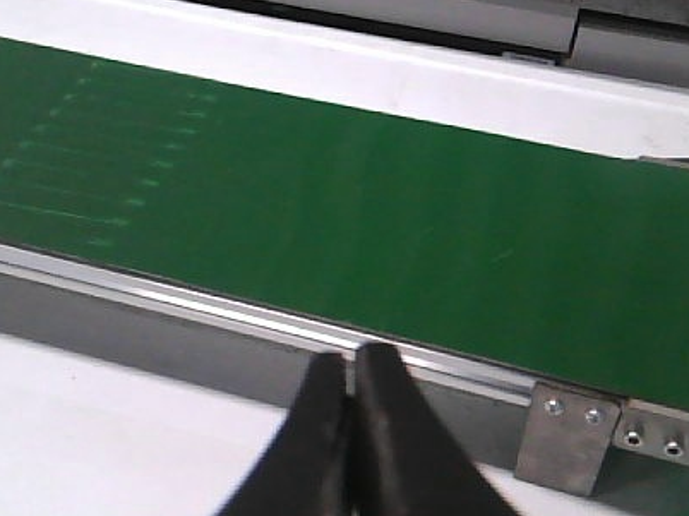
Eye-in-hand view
What distance is the point at (347, 132) from the camera at (meters)? Answer in a sentence.

The camera is 0.447 meters from the point at (347, 132).

Am I right that the point at (425, 4) is closer to the camera than the point at (563, 177), or not?

No.

Give me the depth of the point at (684, 364). (in meters) Tell me briefly.

Looks like 0.350 meters.

Compare the depth of the point at (36, 307) and the point at (355, 294); which is closer to the camera? Tell me briefly.

Looks like the point at (355, 294).

Depth of the point at (281, 283) from the viewer (meters)? Tell me briefly.

0.375 meters from the camera.

If you measured straight from the point at (347, 132) to the point at (355, 294) with a ruler, what would you get (meters)? Tell me briefly.

Estimated: 0.112 meters.

